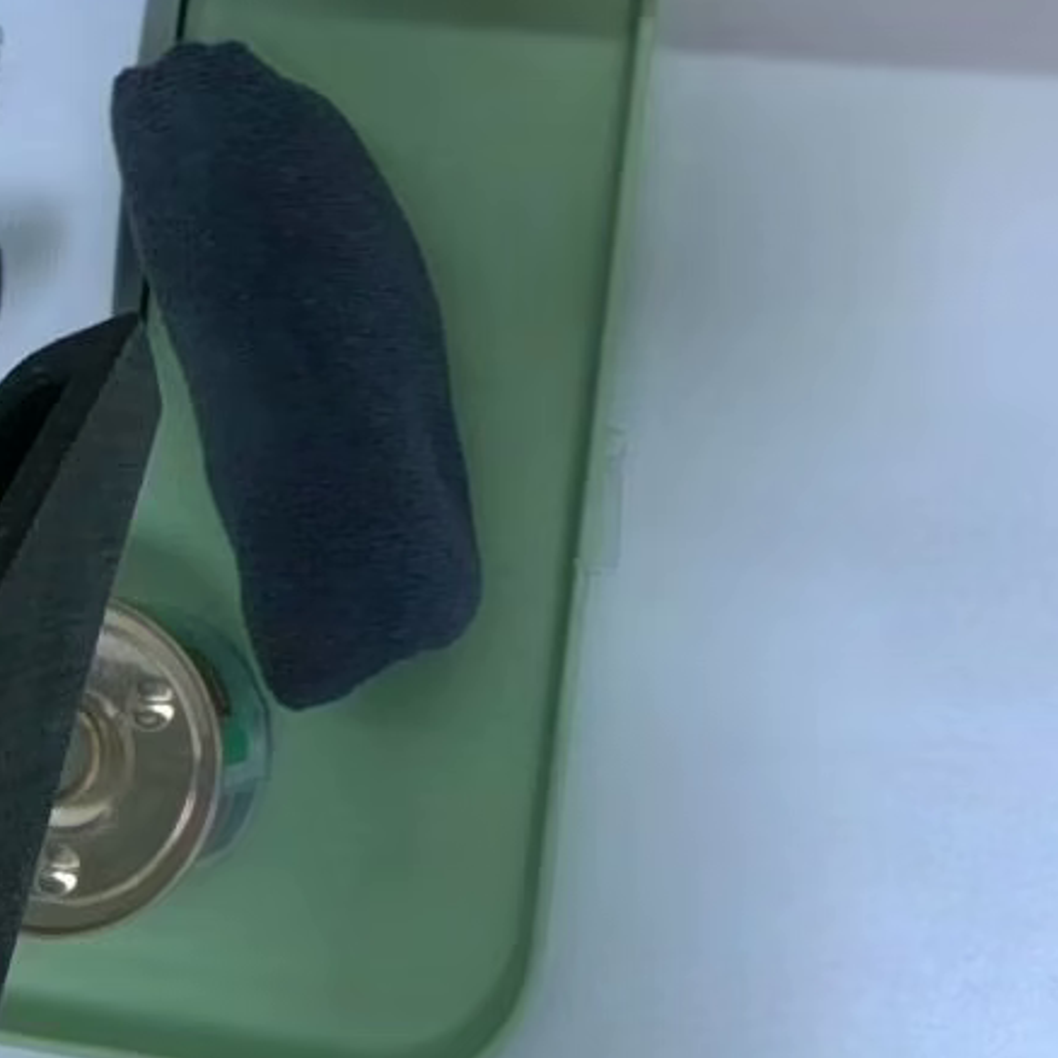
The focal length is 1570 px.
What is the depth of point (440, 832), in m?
0.327
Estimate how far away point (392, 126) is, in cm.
34.6
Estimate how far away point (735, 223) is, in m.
0.338
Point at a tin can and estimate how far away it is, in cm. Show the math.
Location: (167, 752)
Edge pixels: (115, 925), (199, 650)
Size in pixels = sqrt((199 - 115)^2 + (925 - 650)^2) = 288 px
True size: about 5.4 cm
Distance = focal length * true size / size in pixels = 1570 * 5.4 / 288 = 29.4 cm
